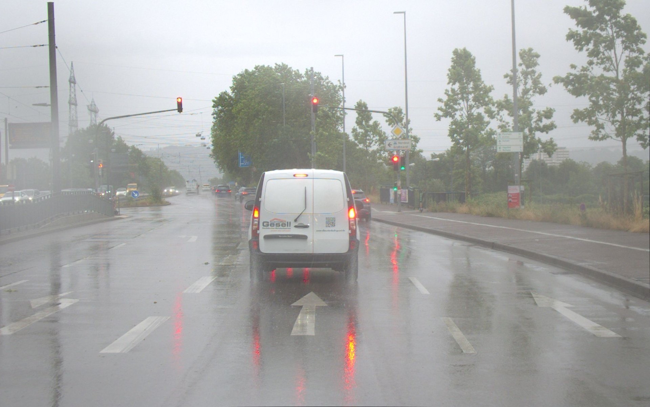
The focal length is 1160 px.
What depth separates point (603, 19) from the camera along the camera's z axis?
117 feet

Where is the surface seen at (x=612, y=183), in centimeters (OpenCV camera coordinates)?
(903, -48, 3618)

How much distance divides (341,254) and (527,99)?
32.6m

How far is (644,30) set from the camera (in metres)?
35.2

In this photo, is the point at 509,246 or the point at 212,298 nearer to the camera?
the point at 212,298

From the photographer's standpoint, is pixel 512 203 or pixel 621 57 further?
pixel 512 203

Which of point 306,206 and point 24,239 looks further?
point 24,239

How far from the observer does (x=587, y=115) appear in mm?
35727

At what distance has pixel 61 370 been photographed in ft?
30.3

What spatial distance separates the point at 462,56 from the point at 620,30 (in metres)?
25.3

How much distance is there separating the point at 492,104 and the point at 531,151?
1137 centimetres

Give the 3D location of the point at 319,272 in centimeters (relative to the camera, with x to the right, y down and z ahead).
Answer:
(-5, 110, 1765)

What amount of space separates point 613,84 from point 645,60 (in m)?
1.13

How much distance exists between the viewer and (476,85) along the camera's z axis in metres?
59.7

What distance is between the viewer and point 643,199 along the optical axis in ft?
117

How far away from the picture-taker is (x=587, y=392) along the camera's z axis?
856cm

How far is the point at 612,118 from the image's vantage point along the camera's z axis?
3551 cm

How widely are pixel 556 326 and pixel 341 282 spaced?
5.22 metres

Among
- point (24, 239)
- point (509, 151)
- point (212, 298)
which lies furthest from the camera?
point (509, 151)

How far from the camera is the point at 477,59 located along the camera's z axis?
60.5 meters

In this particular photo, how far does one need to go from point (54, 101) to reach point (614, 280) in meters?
32.2

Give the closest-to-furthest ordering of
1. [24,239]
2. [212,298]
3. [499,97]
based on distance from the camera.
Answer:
1. [212,298]
2. [24,239]
3. [499,97]

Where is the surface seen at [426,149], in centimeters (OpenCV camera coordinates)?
(591, -286, 6640)
